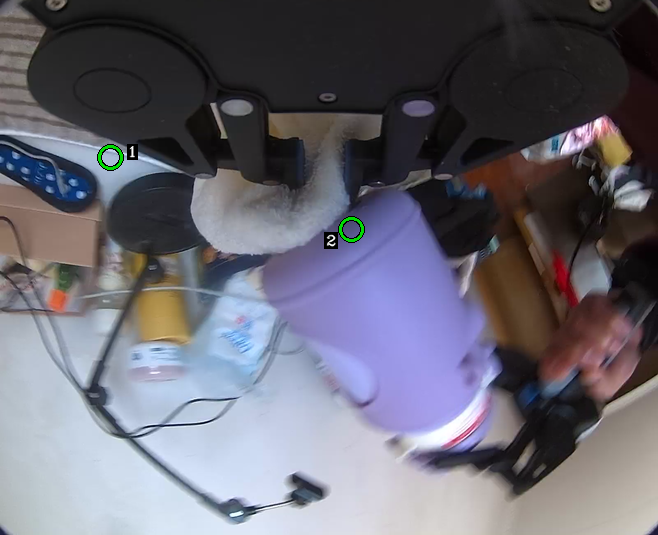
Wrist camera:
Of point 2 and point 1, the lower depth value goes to point 2.
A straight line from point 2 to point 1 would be 31.5 cm long.
